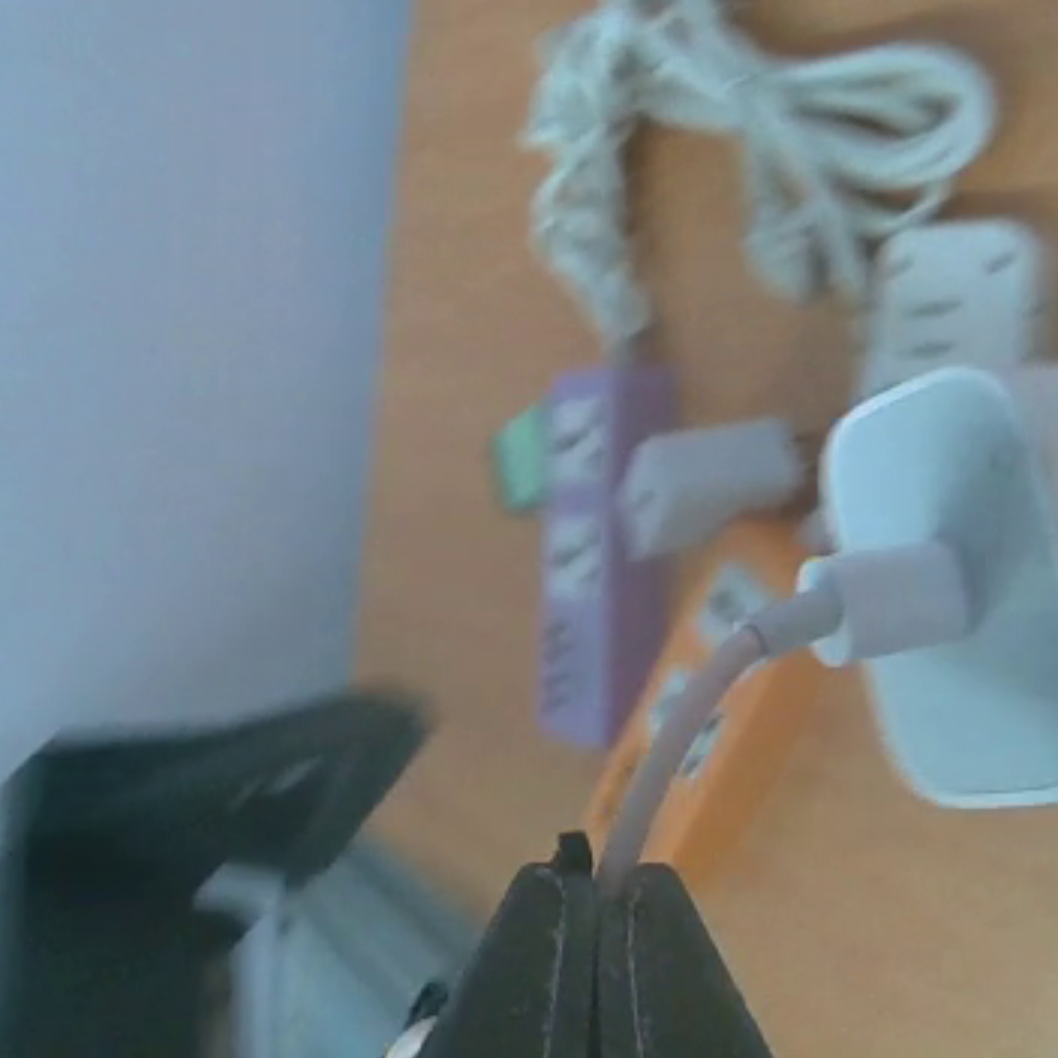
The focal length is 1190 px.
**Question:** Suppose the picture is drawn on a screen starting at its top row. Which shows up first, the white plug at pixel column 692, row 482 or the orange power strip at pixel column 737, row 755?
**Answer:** the white plug

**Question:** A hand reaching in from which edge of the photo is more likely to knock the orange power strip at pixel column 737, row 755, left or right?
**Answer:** right

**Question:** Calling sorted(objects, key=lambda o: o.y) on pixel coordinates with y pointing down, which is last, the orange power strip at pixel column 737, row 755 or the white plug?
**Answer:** the orange power strip

